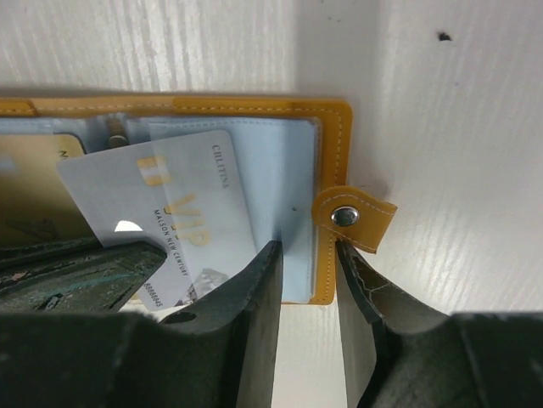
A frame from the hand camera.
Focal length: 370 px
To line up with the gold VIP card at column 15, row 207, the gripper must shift left.
